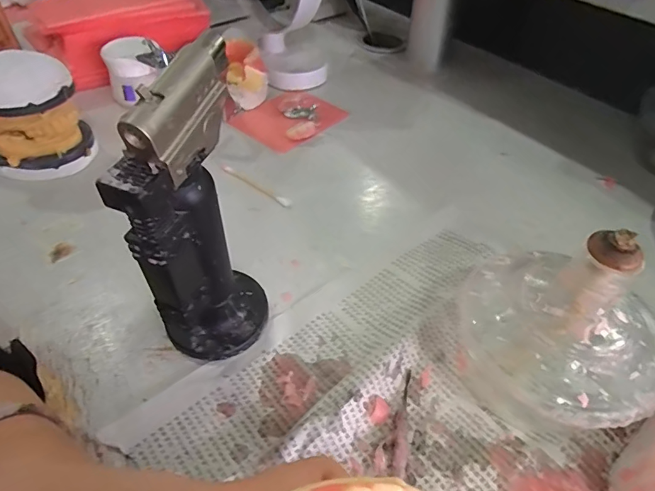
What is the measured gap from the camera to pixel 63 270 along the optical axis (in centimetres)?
28.4

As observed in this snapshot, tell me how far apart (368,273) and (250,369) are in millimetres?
101

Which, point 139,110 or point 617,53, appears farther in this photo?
point 617,53

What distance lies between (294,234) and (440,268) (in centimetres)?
10.5

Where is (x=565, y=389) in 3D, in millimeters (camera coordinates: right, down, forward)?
(99, 60, 180)

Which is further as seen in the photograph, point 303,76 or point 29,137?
point 303,76

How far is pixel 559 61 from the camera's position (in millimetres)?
558

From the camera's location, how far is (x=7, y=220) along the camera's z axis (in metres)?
0.32

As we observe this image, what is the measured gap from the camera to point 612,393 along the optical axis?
177mm

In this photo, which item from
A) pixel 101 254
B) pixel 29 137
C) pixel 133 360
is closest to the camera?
pixel 133 360

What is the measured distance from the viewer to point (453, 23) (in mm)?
489

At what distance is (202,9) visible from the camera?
46.7 cm

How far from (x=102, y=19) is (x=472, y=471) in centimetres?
46.8

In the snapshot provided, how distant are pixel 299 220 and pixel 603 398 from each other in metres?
0.22

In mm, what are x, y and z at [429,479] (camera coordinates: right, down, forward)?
(48, 111, 203)

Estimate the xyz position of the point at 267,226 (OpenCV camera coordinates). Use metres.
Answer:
(-0.044, -0.013, 0.317)

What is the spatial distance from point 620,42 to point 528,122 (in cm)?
13.5

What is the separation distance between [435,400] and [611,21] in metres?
0.53

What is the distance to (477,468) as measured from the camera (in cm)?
20.6

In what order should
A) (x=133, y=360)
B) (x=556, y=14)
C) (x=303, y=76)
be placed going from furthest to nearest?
(x=556, y=14) → (x=303, y=76) → (x=133, y=360)

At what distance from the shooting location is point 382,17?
0.62 meters

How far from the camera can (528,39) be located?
539 millimetres

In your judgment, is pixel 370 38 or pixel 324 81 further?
pixel 370 38
